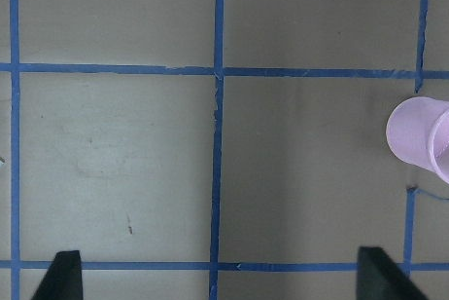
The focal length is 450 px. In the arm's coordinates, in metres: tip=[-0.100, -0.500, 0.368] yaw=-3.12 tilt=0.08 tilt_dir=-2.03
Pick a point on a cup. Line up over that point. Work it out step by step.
Cup: at (422, 137)
Where the gripper would land: (183, 130)
Offset right in the image ≈ 0.240 m
Offset up in the image ≈ -0.002 m
Image right, in the arm's axes = (cos(yaw), sin(yaw)) = (cos(-3.12), sin(-3.12)) = (-1.000, -0.022)
Image up, in the arm's axes = (-sin(yaw), cos(yaw)) = (0.022, -1.000)
Move = offset right · image right + offset up · image up = 0.240 · (-1.000, -0.022) + (-0.002) · (0.022, -1.000) = (-0.240, -0.003) m
Target = tip + move = (-0.100, -0.500) + (-0.240, -0.003) = (-0.340, -0.503) m
Length of the move = √((-0.240)² + (-0.003)²) = 0.240 m
Lined up before moving (within 0.02 m)? 0.240 ≥ 0.02, so no
